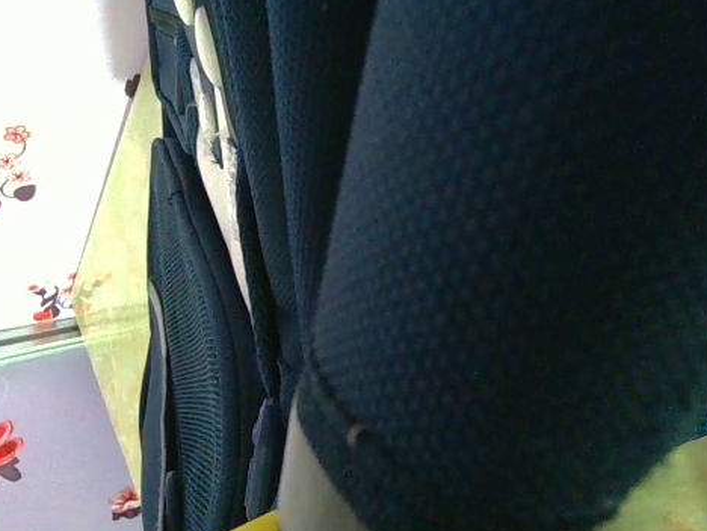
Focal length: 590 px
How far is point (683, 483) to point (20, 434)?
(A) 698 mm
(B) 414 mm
(A) 698 mm
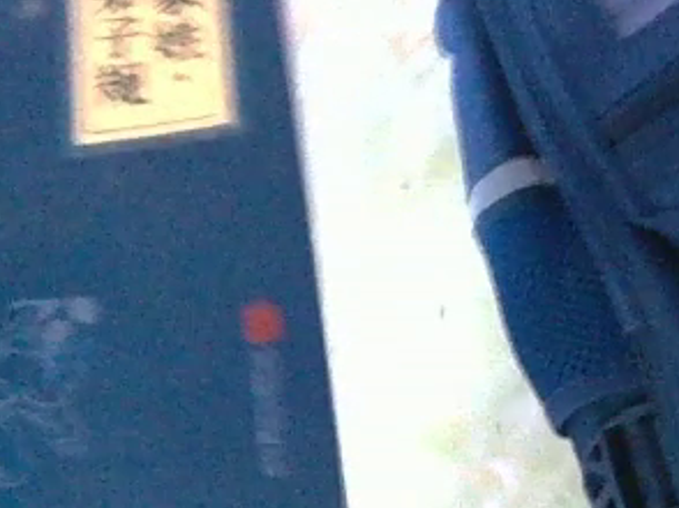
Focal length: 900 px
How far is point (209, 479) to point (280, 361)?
23 mm.
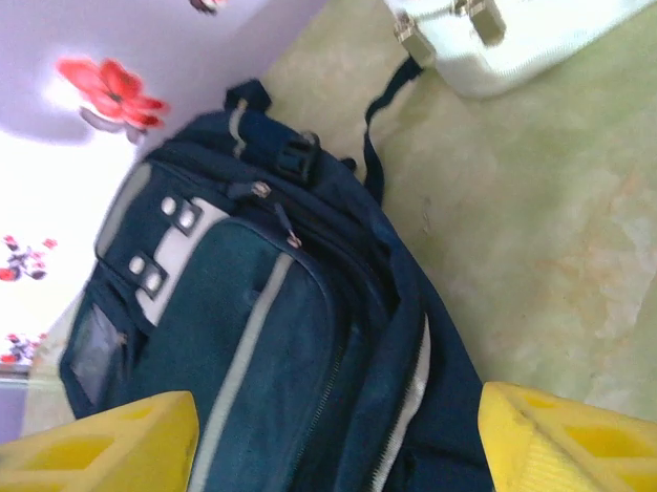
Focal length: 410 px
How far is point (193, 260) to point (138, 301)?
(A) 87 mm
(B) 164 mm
(A) 87 mm
